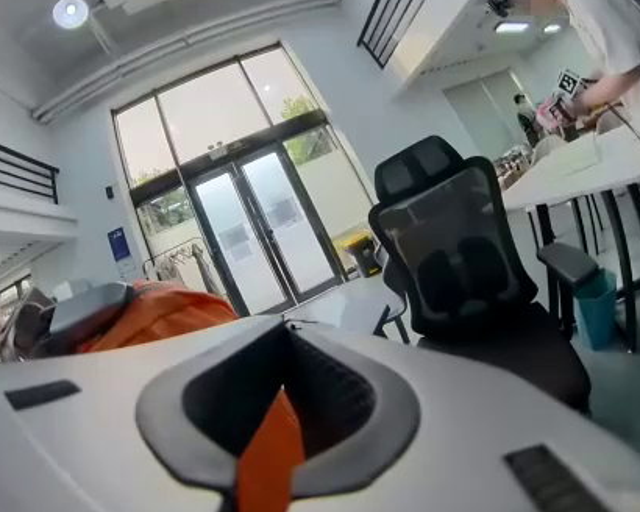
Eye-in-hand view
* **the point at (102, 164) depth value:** 263 cm.
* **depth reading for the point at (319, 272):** 375 cm.
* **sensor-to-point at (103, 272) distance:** 277 cm.
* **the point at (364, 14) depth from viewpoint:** 277 cm.
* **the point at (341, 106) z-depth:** 332 cm.
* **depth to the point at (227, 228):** 341 cm.
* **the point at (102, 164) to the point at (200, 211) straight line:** 191 cm.
